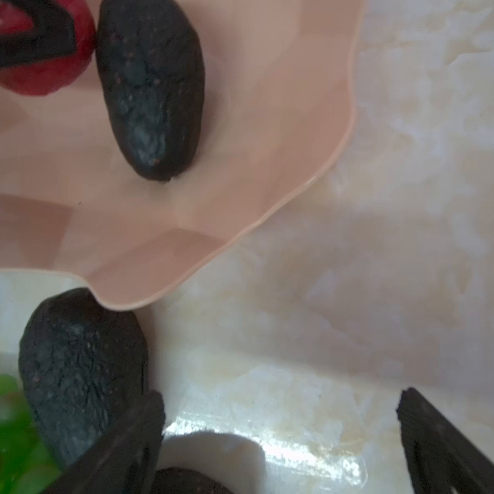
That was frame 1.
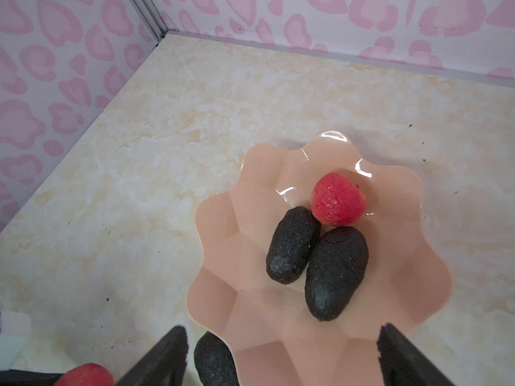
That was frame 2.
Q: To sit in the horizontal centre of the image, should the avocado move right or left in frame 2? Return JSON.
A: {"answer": "left"}
